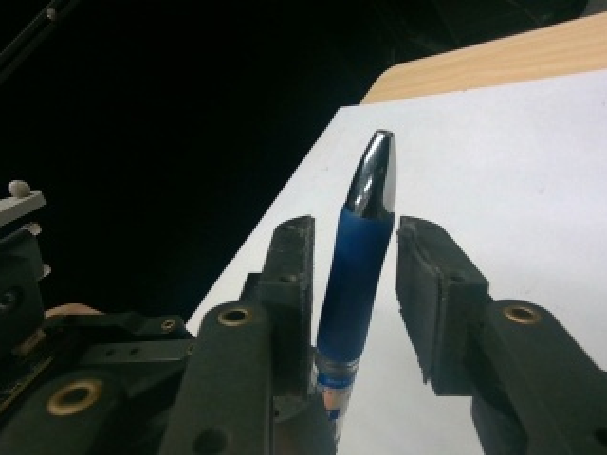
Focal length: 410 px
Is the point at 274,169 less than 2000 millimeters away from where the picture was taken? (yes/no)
Yes.
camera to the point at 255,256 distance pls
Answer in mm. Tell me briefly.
The range from the camera to the point at 255,256 is 467 millimeters.
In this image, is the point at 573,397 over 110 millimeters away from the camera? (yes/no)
No.
